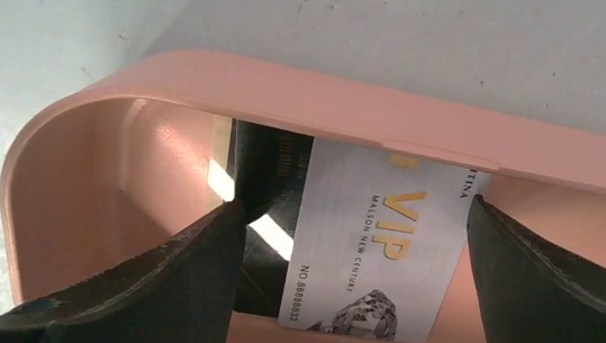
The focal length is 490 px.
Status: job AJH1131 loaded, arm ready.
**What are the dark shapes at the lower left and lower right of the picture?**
They look like the two fingers of a gripper.

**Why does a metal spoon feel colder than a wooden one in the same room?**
Metal conducts heat away from your hand faster than wood does.

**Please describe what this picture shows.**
A pink plastic container holding a silver VIP card and some darker cards sits on a grey speckled surface, with two dark gripper fingers reaching in from the bottom.

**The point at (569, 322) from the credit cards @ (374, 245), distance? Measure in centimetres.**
8.8

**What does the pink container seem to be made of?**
It seems to be made of smooth plastic.

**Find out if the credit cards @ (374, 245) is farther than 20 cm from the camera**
No.

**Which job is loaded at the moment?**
Job AJH1131

